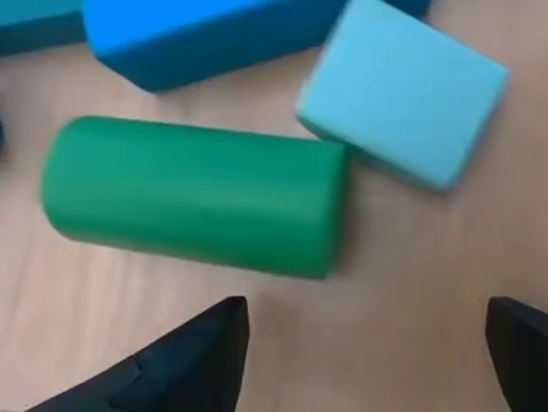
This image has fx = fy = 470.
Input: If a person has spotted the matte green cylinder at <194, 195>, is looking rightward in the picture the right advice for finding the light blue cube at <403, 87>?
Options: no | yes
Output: yes
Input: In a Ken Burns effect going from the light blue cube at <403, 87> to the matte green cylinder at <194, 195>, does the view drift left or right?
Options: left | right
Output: left
